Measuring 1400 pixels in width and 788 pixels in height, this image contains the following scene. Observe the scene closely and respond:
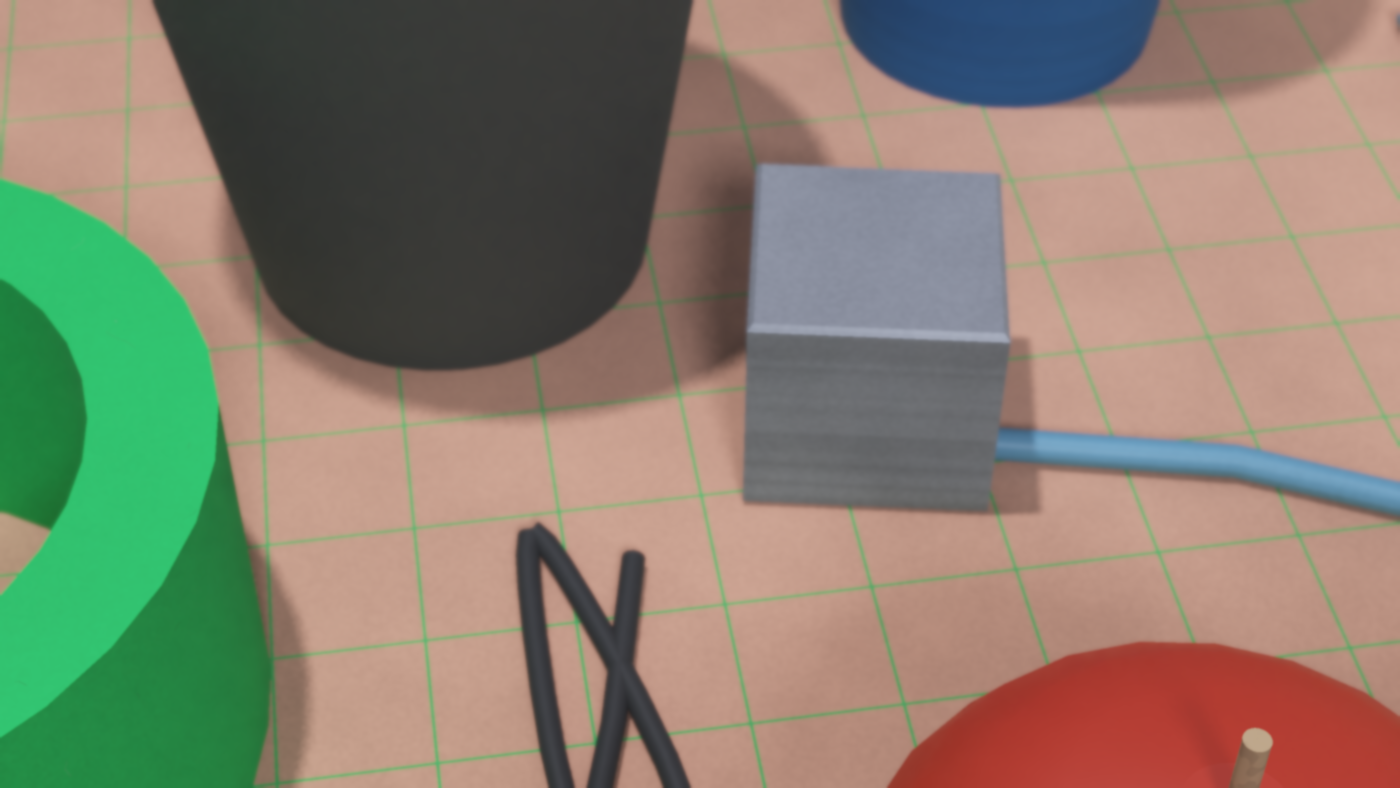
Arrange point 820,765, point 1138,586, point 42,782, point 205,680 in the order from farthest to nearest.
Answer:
point 1138,586 > point 820,765 > point 205,680 > point 42,782

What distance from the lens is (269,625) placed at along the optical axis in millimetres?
304

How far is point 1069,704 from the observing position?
0.219 meters

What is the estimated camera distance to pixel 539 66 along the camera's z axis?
0.293 m

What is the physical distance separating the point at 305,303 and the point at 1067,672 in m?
0.147

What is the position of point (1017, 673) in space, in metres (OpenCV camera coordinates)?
(0.040, 0.036, 0.299)

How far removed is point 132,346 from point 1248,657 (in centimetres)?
13.1

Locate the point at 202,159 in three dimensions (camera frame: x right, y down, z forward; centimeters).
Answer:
(-7.9, -3.7, 37.1)

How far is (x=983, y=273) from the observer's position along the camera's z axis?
0.303m

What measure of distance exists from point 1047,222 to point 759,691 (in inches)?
4.01

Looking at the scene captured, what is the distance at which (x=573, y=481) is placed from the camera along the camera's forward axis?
12.69 inches

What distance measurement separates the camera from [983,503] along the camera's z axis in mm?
317

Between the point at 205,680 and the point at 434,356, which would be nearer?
the point at 205,680

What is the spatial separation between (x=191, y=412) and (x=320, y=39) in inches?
2.01

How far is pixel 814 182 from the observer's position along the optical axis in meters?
0.316

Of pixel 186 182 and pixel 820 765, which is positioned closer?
pixel 820 765

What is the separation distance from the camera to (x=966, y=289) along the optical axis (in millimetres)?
301
